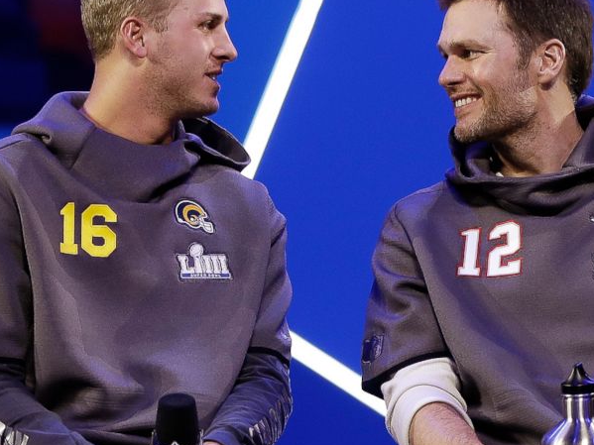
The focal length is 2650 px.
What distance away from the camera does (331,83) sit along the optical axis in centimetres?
732

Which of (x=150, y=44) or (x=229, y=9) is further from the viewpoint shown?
(x=229, y=9)

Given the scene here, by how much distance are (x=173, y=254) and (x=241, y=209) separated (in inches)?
13.5

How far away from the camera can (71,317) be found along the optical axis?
5225mm

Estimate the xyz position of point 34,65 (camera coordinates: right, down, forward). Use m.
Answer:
(-0.73, -0.43, 7.34)

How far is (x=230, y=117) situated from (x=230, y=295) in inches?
71.6

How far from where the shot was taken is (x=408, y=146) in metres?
7.26

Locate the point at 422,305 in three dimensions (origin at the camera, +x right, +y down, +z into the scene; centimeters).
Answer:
(26, 17, 544)

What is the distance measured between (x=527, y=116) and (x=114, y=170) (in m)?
0.90

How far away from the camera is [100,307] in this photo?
5294 mm

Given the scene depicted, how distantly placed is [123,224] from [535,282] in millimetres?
851

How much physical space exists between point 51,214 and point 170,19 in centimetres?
71

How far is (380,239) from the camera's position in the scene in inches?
226

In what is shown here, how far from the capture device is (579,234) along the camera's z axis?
540cm

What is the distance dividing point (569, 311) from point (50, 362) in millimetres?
1037

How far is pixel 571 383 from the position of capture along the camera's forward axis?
4186mm

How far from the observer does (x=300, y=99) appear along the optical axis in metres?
7.31

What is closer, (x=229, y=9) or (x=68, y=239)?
(x=68, y=239)

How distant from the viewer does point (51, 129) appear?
18.0 ft

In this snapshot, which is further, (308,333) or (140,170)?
(308,333)

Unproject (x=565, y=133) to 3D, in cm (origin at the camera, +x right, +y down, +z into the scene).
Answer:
(59, -20, 579)
